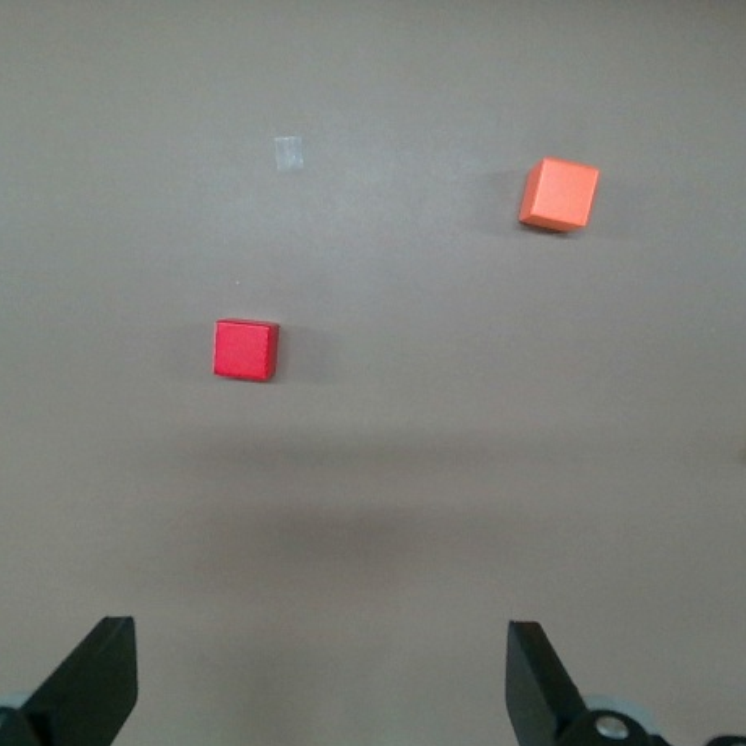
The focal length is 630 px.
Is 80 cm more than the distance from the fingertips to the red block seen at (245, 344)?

yes

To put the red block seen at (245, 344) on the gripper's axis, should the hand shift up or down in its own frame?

up

